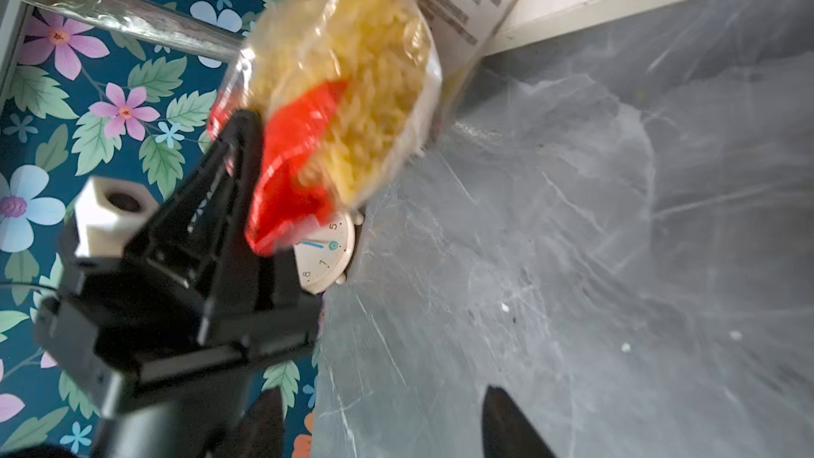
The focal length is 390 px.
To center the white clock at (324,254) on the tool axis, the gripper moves 2.1 inches left and 6.6 inches down.
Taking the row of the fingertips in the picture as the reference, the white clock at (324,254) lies above it.
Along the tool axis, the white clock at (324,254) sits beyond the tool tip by 11.2 inches.
